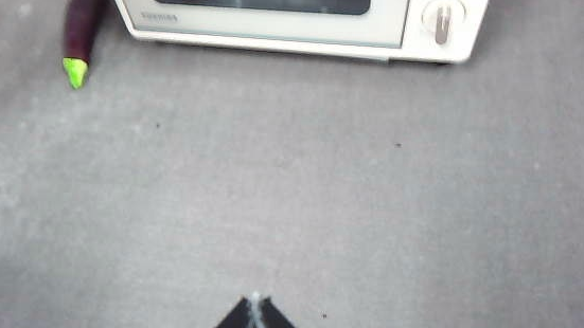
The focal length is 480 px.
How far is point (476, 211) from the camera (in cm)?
42.1
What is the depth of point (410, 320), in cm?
38.2
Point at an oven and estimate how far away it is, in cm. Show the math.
Pixel: (261, 30)
Opposite edges: (120, 13), (484, 13)
Apparent size = 484 - 120 = 364 px
Physical size ≈ 36.1 cm
Distance = focal length · physical size / apparent size = 480 · 36.1 / 364 = 47.6 cm
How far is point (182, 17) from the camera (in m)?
0.504
